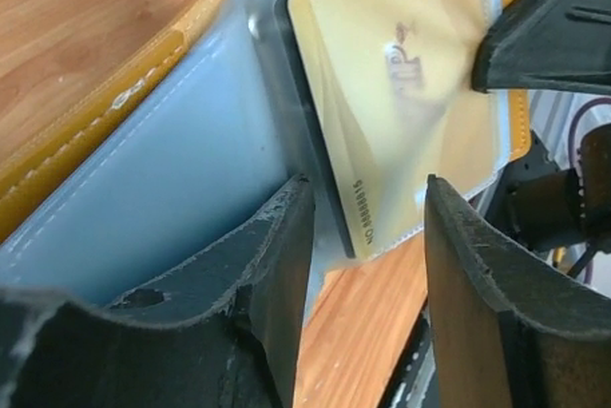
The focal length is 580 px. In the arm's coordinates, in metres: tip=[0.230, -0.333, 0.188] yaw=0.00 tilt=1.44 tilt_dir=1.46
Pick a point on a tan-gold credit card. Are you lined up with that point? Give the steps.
Tan-gold credit card: at (404, 115)
Going straight down, the gripper lands at: (368, 186)
Gap right in the image: about -0.002 m
Gap up in the image: about 0.013 m
Image right, in the arm's axes = (cos(yaw), sin(yaw)) = (cos(0.00), sin(0.00)) = (1.000, 0.000)
Image up, in the arm's axes = (-sin(yaw), cos(yaw)) = (0.000, 1.000)
Move = gap right * image right + gap up * image up = -0.002 * (1.000, 0.000) + 0.013 * (0.000, 1.000) = (-0.002, 0.013) m
New position = tip + move = (0.230, -0.333) + (-0.002, 0.013) = (0.228, -0.320) m
Length of the move = sqrt((-0.002)^2 + 0.013^2) = 0.013 m
Lined up (within 0.02 m)? 0.013 < 0.02, so yes
